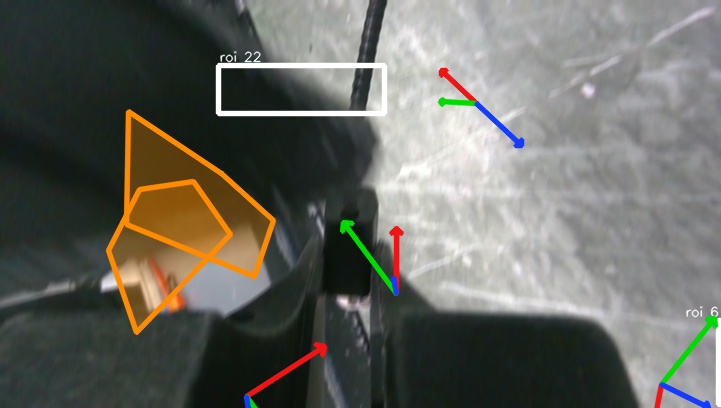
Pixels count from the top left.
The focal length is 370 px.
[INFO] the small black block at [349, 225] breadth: 0.7 in
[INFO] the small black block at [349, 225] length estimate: 1.5 in
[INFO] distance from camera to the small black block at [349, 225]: 4.8 in
